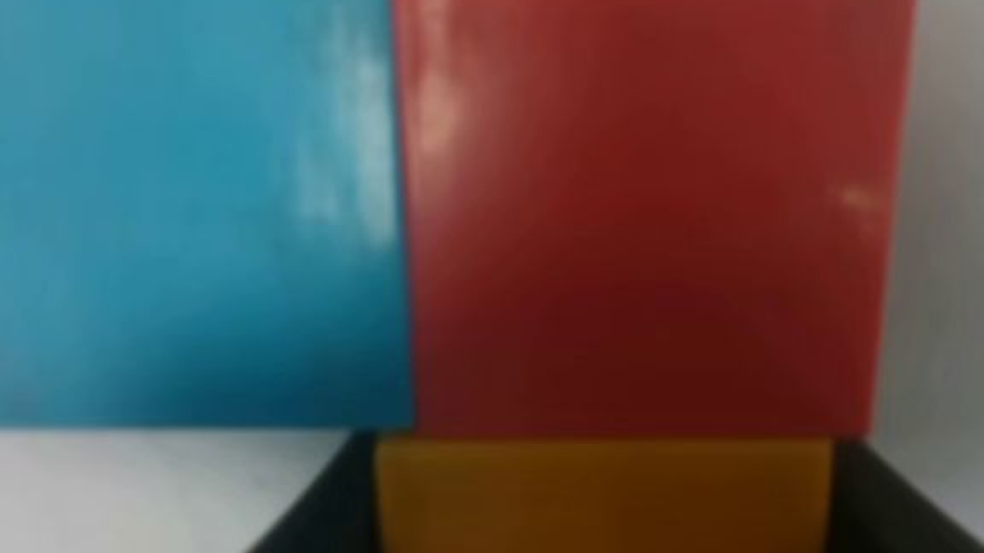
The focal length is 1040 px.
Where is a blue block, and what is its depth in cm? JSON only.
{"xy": [202, 248], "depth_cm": 9.1}
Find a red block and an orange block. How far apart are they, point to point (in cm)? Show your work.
Red block: at (651, 128), depth: about 8.6 cm
Orange block: at (487, 523), depth: about 9.8 cm
Gap across the image: about 3.9 cm
Depth gap = 9.8 - 8.6 = 1.2 cm
Total distance = sqrt(gap across the image^2 + depth gap^2) = sqrt(3.9^2 + 1.2^2) = 4.1 cm
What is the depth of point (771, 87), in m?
0.09
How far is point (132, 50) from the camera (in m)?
0.09
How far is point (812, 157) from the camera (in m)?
0.09
